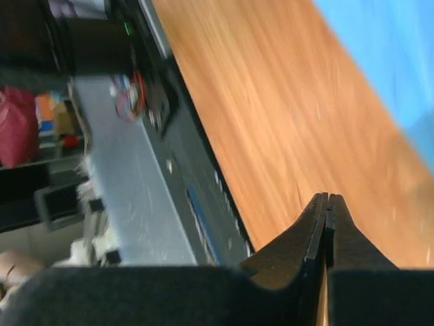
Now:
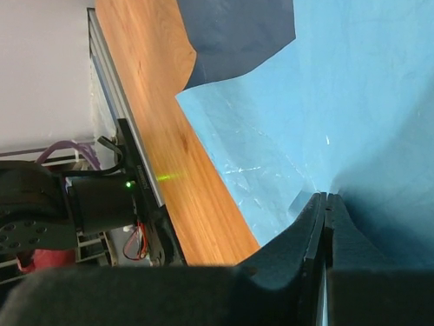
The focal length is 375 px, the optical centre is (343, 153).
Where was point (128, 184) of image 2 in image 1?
[127, 30]
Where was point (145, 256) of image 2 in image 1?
[137, 118]
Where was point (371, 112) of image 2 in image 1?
out of view
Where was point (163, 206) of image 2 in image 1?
[169, 57]
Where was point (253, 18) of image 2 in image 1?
out of view
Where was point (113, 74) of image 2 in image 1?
out of view
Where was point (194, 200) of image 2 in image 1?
[222, 31]
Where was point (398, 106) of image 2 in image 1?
out of view
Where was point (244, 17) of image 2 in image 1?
out of view
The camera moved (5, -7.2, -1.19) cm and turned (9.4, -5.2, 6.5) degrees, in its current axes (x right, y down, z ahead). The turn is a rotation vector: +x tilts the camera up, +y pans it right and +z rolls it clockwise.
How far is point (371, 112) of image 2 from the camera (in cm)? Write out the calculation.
Same point in image 1: out of view, so can't triangulate
Estimated depth ≈ 12.6 cm
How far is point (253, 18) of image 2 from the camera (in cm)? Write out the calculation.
Same point in image 1: out of view, so can't triangulate
Estimated depth ≈ 17.9 cm
